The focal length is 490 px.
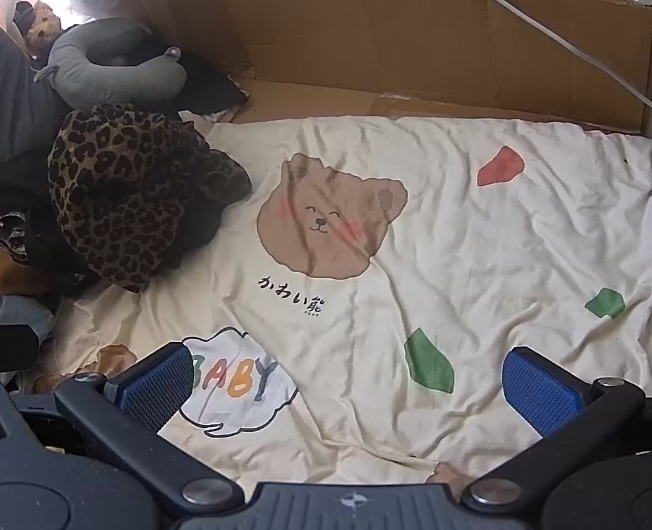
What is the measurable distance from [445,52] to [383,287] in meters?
0.37

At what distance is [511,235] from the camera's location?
557 millimetres

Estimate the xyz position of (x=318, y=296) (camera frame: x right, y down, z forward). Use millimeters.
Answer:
(-10, 38, 584)

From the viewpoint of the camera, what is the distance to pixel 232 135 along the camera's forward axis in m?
0.81

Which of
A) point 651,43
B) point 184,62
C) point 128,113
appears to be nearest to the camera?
point 651,43

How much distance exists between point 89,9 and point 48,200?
0.48m

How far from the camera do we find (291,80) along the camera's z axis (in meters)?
0.90

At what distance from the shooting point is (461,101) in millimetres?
728

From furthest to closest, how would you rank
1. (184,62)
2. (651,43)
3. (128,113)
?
(184,62)
(128,113)
(651,43)

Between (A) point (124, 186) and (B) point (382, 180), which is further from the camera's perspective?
(B) point (382, 180)

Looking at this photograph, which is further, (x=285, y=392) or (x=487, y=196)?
(x=487, y=196)

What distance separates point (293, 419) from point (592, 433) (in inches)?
17.71

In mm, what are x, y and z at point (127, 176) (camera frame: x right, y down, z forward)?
(-251, -107, 580)

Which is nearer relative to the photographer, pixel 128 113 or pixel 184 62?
pixel 128 113

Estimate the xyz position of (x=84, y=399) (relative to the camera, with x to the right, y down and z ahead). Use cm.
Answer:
(-4.6, 2.6, 8.4)

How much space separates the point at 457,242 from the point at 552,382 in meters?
0.48

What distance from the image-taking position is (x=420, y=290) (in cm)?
55.1

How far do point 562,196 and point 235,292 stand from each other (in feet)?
1.41

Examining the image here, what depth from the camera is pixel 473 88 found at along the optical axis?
0.70 metres

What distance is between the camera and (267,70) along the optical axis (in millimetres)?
912

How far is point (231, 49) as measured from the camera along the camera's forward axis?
0.90 metres

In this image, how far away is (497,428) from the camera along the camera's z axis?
0.44 meters

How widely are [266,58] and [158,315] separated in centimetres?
54.0
